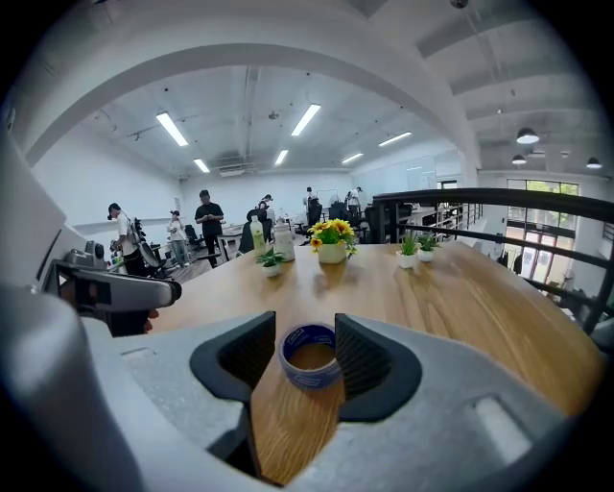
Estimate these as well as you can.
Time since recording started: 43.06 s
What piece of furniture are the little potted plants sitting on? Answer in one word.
Table
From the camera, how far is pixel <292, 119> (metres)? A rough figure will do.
3.2
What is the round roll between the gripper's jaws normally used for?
It is tape, normally used for sticking or sealing things together.
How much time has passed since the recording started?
43.06 seconds have passed since the recording started.
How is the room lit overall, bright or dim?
Brightly lit
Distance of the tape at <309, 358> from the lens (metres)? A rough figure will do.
0.2
